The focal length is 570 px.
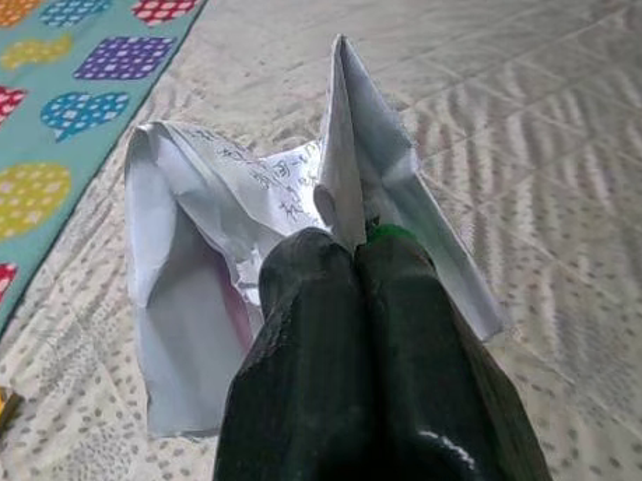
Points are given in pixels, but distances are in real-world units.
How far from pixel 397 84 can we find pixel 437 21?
0.660ft

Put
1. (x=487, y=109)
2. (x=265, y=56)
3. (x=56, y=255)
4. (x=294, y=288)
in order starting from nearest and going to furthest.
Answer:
(x=294, y=288) → (x=56, y=255) → (x=487, y=109) → (x=265, y=56)

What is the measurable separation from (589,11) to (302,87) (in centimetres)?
48.6

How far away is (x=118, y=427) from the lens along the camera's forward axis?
45.5cm

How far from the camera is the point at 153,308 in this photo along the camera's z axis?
0.438ft

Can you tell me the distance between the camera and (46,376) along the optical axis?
1.614 ft

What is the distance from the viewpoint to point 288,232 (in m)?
0.12

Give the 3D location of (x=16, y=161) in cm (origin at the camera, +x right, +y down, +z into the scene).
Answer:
(-39.0, -10.1, 71.0)

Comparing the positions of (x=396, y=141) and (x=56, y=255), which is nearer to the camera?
(x=396, y=141)

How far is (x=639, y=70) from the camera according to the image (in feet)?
2.56

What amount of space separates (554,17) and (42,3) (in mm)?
901

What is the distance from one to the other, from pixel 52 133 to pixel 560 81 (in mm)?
685

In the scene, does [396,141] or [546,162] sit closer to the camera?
[396,141]

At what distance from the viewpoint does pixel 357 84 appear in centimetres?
12.9

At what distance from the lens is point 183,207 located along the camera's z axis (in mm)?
134

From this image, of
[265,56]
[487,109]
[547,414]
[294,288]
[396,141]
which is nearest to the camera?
[294,288]

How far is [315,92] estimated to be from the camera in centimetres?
78.1

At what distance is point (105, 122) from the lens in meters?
0.76

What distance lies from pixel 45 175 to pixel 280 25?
457 millimetres

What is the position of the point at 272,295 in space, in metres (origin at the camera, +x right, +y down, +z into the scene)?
(-0.008, 0.009, 0.087)

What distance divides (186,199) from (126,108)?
714mm

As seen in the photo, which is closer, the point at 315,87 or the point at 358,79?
the point at 358,79

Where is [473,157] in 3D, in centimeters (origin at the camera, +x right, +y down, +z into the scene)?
(17.6, -9.6, 66.2)
